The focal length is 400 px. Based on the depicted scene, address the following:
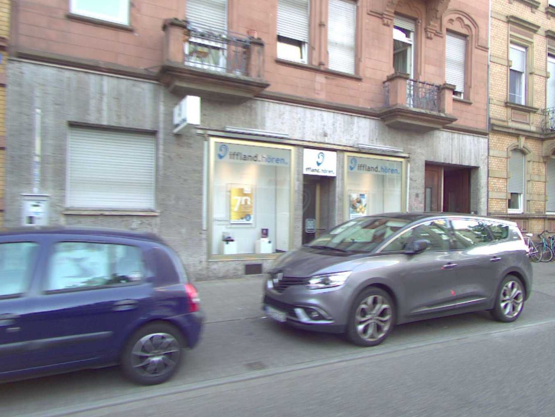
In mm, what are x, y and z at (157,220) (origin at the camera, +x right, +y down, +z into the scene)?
(-2494, 245, 8289)

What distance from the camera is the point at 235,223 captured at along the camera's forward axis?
9938mm

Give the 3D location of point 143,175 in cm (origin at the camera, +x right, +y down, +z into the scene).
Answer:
(-283, -66, 837)

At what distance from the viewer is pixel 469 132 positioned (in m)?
13.1

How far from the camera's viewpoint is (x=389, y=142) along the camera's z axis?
1144 centimetres

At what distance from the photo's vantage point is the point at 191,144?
8.65 metres

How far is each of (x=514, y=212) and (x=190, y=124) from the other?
12008mm

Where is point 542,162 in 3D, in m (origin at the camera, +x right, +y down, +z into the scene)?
(10.13, -1.66, 15.69)

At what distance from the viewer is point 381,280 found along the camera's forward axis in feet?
16.8

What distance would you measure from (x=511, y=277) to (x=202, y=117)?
21.4 ft

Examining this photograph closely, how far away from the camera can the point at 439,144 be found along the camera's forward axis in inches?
489

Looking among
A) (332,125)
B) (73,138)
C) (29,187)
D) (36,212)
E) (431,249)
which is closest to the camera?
(431,249)

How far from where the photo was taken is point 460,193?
13.7m

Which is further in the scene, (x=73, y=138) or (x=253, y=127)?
(x=253, y=127)

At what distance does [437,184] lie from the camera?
12960 mm

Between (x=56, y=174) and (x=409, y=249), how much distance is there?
6285 mm

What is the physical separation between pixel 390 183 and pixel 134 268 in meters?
9.45

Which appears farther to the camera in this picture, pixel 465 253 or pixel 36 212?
pixel 36 212

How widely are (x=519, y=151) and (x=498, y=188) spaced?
6.43 ft

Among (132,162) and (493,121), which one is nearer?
(132,162)

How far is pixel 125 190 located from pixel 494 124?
38.9 feet

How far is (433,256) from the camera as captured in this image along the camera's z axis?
5.60 meters

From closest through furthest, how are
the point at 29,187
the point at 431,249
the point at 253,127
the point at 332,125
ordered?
the point at 431,249, the point at 29,187, the point at 253,127, the point at 332,125
